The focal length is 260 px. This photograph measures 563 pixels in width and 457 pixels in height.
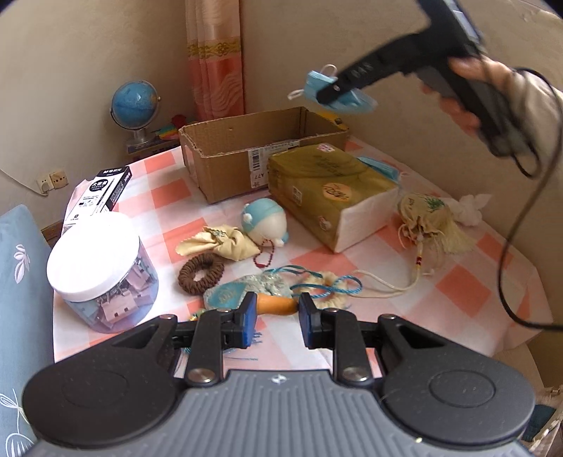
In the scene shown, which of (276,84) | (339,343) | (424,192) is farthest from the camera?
(276,84)

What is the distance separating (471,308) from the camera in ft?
0.69

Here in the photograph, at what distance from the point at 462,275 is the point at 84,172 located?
4.713 ft

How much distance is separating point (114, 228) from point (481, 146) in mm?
481

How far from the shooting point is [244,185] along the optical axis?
0.34m

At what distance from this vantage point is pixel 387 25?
321mm

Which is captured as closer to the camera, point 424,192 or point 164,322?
point 164,322

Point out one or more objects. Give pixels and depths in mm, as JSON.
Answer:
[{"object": "open cardboard box", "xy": [246, 158], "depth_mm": 314}, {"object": "worktop", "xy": [457, 281], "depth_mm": 238}]

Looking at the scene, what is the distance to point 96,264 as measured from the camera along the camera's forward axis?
0.571 ft

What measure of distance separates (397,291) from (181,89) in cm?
126.0

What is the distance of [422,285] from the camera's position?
0.784ft

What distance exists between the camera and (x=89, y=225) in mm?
206

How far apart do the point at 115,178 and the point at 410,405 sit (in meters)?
0.46

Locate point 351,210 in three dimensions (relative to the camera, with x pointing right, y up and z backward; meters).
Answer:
(0.068, 0.025, -0.239)

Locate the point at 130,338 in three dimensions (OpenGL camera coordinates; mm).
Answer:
(-51, -35, -75)

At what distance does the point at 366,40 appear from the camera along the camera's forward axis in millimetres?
377

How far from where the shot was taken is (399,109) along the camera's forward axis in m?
0.40

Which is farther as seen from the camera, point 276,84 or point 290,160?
point 276,84
